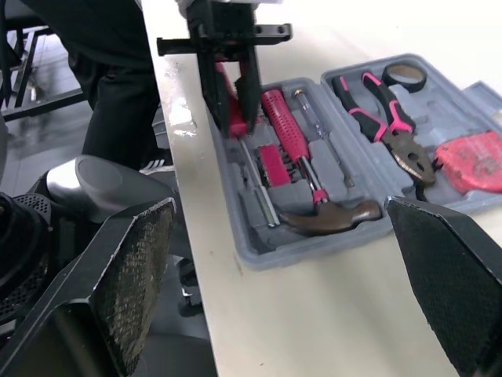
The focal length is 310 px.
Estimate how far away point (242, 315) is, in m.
0.199
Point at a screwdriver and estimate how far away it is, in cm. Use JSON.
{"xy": [311, 115], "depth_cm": 30.1}
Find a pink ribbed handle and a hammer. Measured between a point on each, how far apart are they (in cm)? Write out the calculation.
Pink ribbed handle: at (288, 131), depth ≈ 28.3 cm
Hammer: at (332, 219), depth ≈ 22.5 cm
Difference in the image plane ≈ 8.0 cm
Depth difference = 28.3 - 22.5 = 5.8 cm
Straight-line distance = √(difference in the image plane² + depth difference²) = √(8.0² + 5.8²) = 9.9 cm
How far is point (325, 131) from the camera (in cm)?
28.7
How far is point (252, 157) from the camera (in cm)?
27.2
